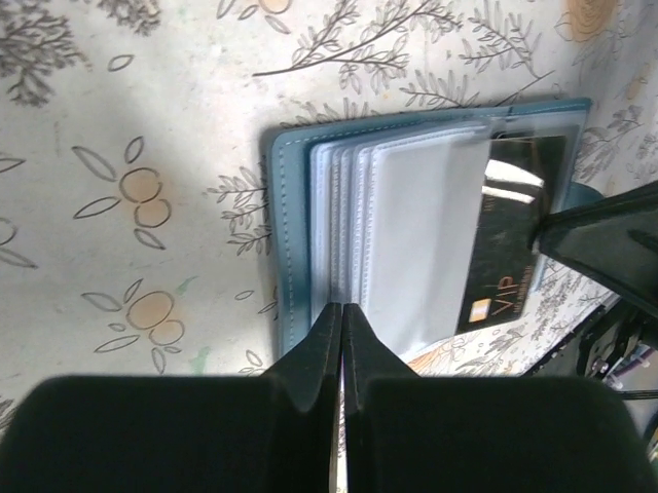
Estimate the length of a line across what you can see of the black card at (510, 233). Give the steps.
Physical size ≈ 8.5 cm
Edge pixels: (491, 325), (530, 137)
Size in pixels = √((530 − 491)² + (325 − 137)²) = 192 px
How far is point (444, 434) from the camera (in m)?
0.032
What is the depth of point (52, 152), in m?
0.096
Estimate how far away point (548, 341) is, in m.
0.313
